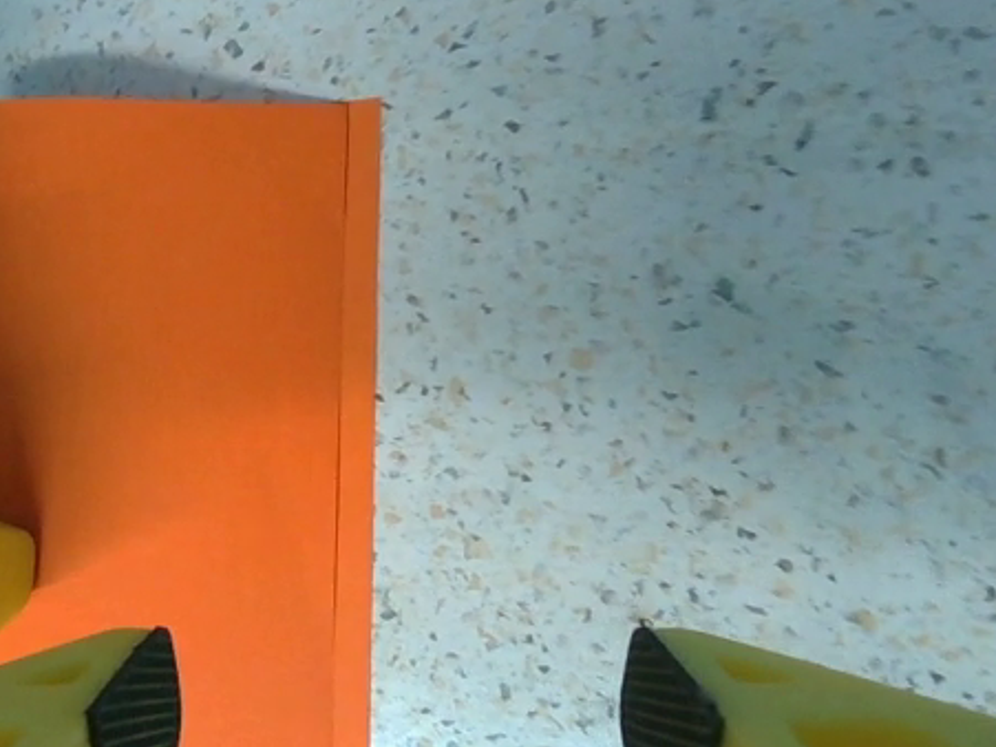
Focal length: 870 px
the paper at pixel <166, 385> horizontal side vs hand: left
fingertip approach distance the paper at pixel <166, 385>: 8.3 centimetres
